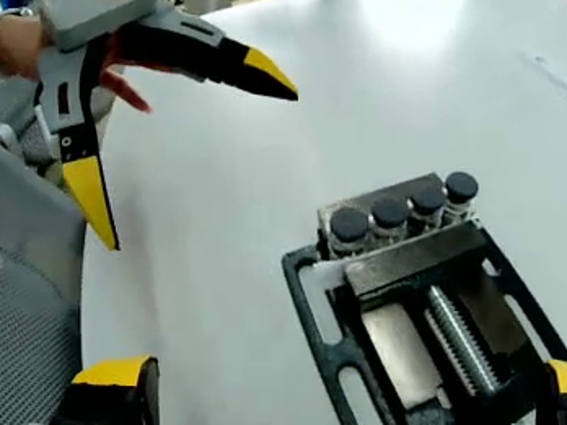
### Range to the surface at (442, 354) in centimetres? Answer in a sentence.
The surface at (442, 354) sits about 15.0cm away.

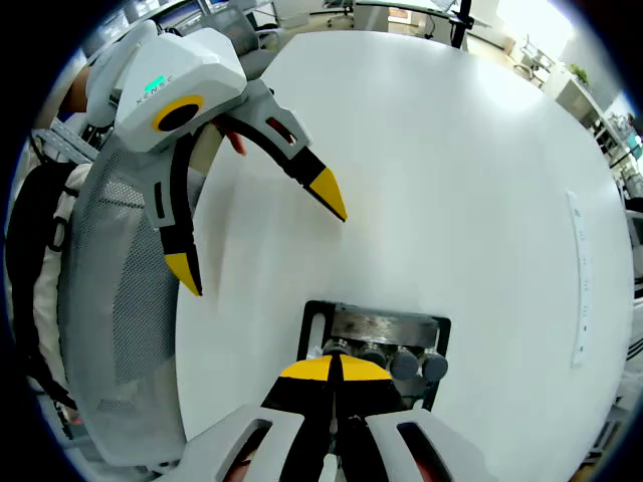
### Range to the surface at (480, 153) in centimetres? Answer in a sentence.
The surface at (480, 153) sits about 21.0cm away.

